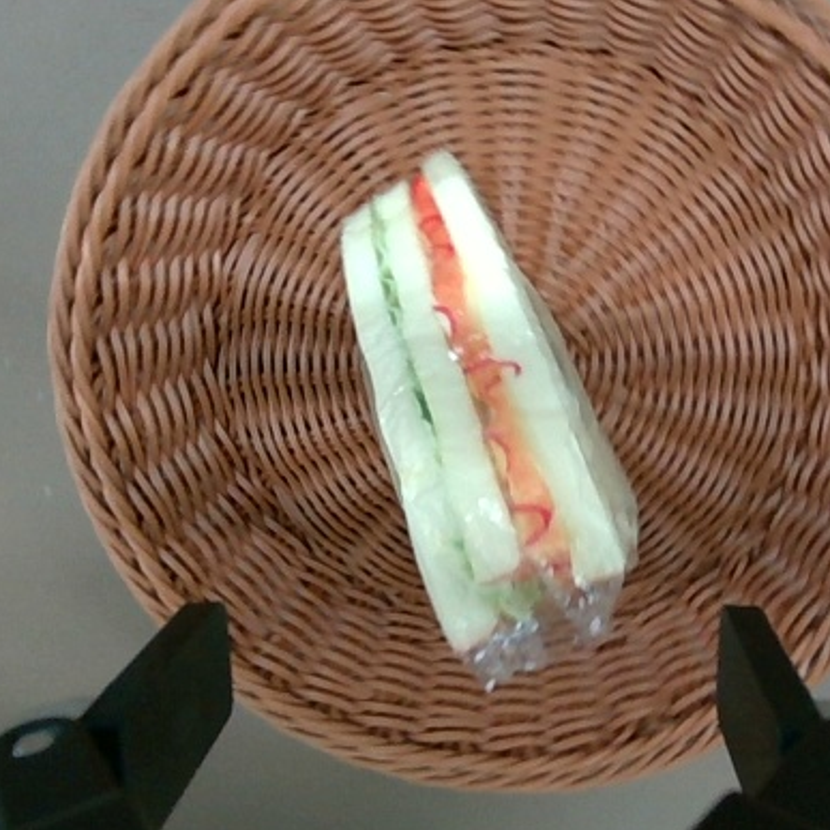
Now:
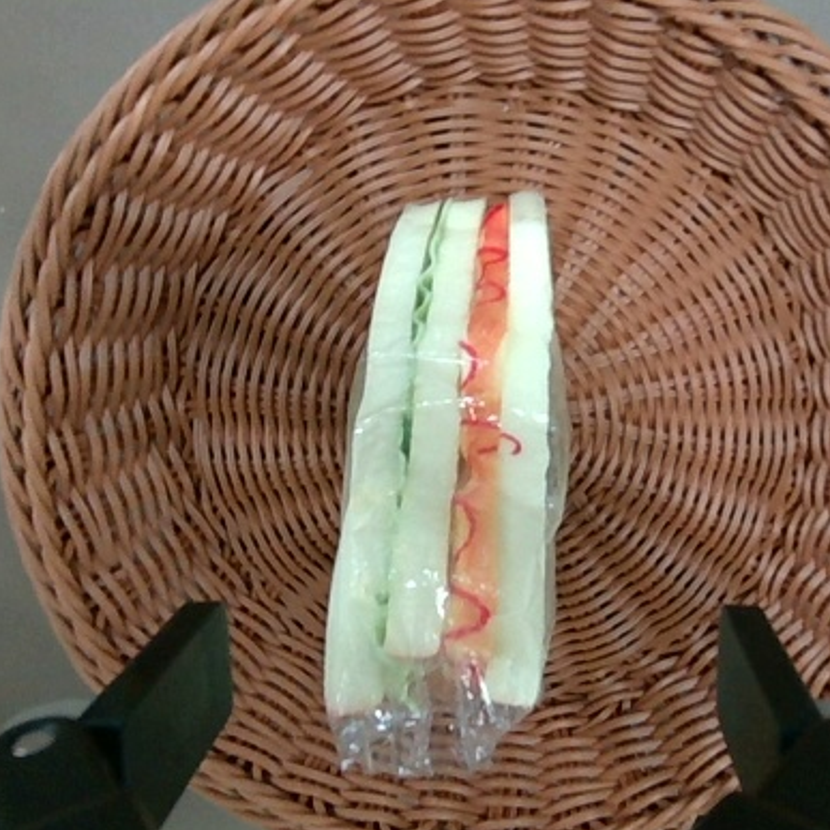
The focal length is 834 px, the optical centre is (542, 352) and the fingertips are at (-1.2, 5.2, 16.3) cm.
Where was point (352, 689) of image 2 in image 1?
[466, 625]
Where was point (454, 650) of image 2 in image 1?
[532, 554]
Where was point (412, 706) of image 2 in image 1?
[527, 619]
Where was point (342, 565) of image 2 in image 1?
[414, 529]
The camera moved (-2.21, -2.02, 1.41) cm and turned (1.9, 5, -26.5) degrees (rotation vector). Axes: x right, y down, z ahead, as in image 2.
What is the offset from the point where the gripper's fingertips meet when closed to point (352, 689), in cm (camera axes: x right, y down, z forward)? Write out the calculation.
In image 1: (466, 625)
Lens distortion: small
Without the rotation = (466, 625) rotated by (-1.9, -5, 26.5) degrees = (269, 579)
Shift in y = 579 - 689 = -110 px
Pixels from centre = 579 - 352 = 227 px
Depth = (focal length × move down - pixels from centre × move ahead) / shift = (834 × (-2.02) - 227 × 1.41) / (-110) = (-1684.68 - 320.07) / (-110) = -2004.75 / (-110) = 18.2 cm
Right of the camera = (x - centre x) × depth / focal length = (352 - 542) × 18.2 / 834 = -4.1 cm
Down from the camera = (y - centre y) × depth / focal length = (689 - 352) × 18.2 / 834 = 7.4 cm
From the fingertips = (right, down, depth) - fingertips = (-4.1, 7.4, 18.2) - (-1.2, 5.2, 16.3) = (-2.9, 2.2, 1.9) cm
Would closing now pinch that exact spot? no
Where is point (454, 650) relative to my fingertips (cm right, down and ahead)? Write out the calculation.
In image 1: (532, 554)
Lens distortion: small
Without the rotation = (532, 554) rotated by (-1.9, -5, 26.5) degrees = (364, 542)
Shift in y = 542 - 650 = -108 px
Pixels from centre = 542 - 352 = 190 px
Depth = (focal length × move down - pixels from centre × move ahead) / shift = (834 × (-2.02) - 190 × 1.41) / (-108) = (-1684.68 - 267.9) / (-108) = -1952.58 / (-108) = 18.1 cm
Right of the camera = (x - centre x) × depth / focal length = (454 - 542) × 18.1 / 834 = -1.9 cm
Down from the camera = (y - centre y) × depth / focal length = (650 - 352) × 18.1 / 834 = 6.5 cm
From the fingertips = (right, down, depth) - fingertips = (-1.9, 6.5, 18.1) - (-1.2, 5.2, 16.3) = (-0.7, 1.3, 1.8) cm
Would closing now pinch that exact spot? no
